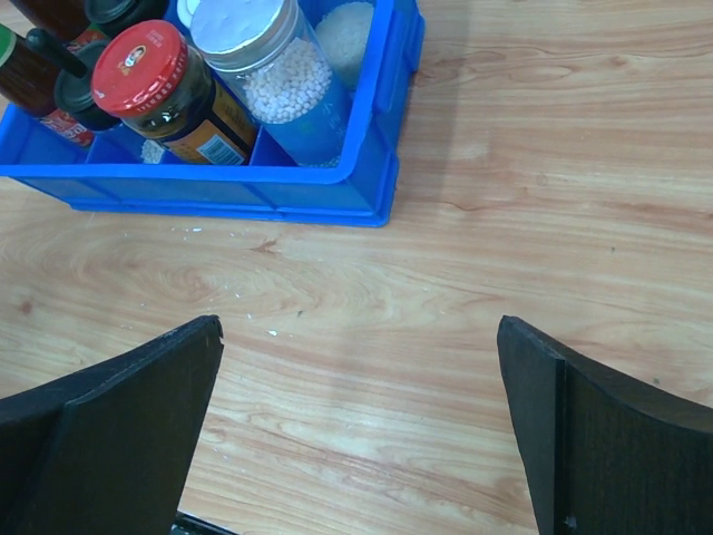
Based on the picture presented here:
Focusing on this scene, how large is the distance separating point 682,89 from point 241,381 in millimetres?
369

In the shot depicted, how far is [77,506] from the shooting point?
8.2 centimetres

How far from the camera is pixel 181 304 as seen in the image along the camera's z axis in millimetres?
403

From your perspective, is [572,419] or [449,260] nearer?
[572,419]

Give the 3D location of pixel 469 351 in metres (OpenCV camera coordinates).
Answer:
(0.073, 0.054, 0.307)

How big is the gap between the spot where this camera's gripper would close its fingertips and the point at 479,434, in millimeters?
181

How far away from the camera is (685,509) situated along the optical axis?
2.30 inches

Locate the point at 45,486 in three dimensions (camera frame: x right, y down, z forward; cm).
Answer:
(-4.7, 3.3, 7.4)

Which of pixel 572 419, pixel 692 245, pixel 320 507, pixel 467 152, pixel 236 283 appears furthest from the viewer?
pixel 236 283

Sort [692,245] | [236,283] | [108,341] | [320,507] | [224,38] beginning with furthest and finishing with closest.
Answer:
[108,341], [236,283], [320,507], [692,245], [224,38]

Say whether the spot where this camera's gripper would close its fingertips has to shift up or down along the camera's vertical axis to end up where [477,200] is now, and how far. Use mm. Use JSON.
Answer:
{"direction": "up", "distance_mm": 66}

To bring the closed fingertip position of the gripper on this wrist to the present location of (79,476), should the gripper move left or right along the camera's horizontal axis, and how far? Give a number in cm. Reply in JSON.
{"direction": "left", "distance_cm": 4.7}

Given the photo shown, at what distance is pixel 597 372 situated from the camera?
0.312 ft

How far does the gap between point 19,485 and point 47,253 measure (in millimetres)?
488

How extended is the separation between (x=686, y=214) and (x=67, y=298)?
19.88 inches

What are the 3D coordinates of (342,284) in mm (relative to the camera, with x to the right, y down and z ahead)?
(-10, 13, 354)

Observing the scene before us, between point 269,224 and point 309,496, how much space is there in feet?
0.675

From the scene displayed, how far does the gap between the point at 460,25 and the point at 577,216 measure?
0.629ft

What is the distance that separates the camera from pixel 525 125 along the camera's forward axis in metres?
0.339

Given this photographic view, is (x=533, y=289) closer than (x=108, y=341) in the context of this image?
Yes

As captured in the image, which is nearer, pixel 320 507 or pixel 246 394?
pixel 320 507

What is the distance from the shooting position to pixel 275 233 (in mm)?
390

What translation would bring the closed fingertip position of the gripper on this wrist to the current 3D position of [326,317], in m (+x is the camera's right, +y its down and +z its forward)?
(-0.022, 0.017, 0.202)

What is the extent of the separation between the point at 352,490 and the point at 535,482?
22.0 centimetres

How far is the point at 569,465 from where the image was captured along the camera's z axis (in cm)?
9.3

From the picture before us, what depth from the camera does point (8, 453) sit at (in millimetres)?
67

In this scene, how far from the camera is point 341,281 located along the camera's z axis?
356 mm
